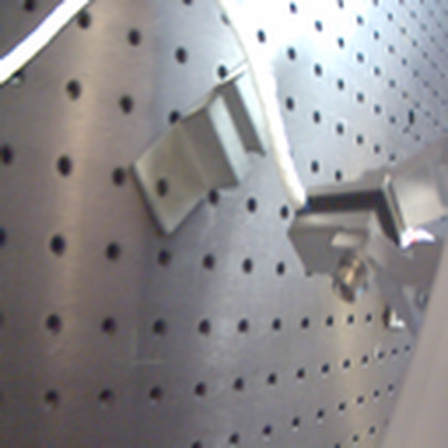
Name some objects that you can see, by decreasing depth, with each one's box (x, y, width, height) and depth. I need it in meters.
- gray metal bracket: [133, 70, 137, 164]; 0.158 m
- white cable: [0, 0, 91, 84]; 0.123 m

